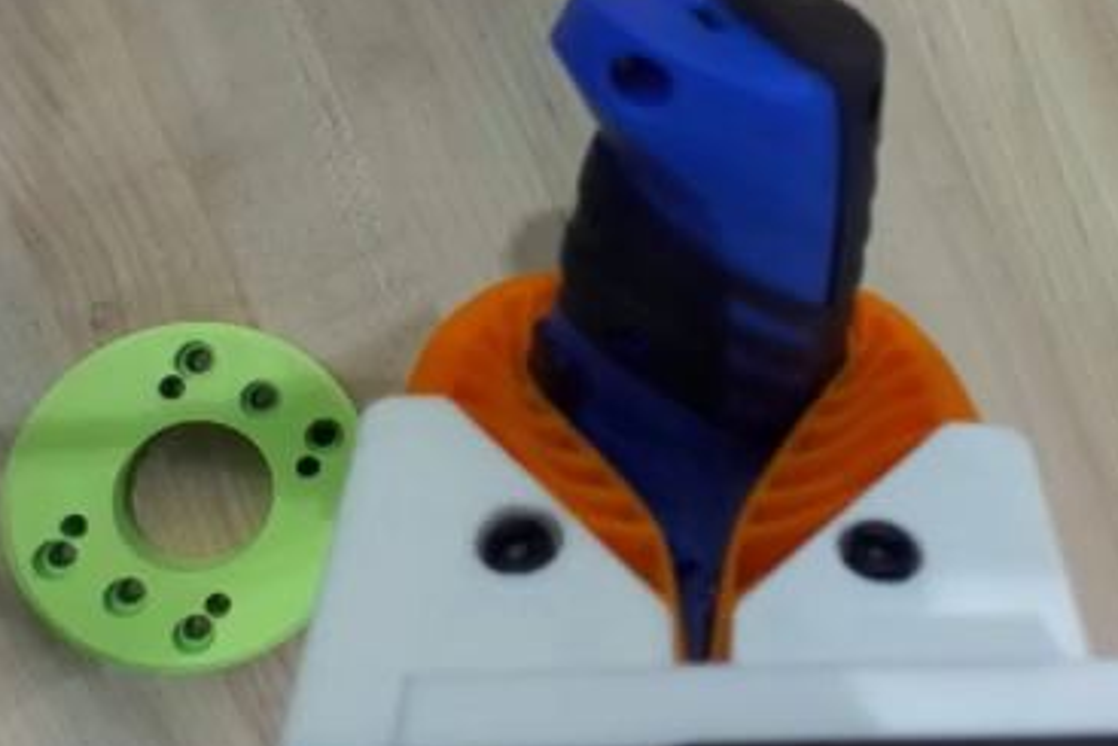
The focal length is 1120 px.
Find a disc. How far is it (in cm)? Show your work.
Location: (172, 613)
Opposite edges: (129, 665), (211, 324)
Apparent size = √((211 − 129)² + (665 − 324)²) = 351 px
Real size ≈ 8.5 cm
Depth = focal length × real size / apparent size = 1120 × 8.5 / 351 = 27.1 cm
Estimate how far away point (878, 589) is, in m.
0.117
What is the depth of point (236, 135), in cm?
31.0
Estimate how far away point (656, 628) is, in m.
0.113
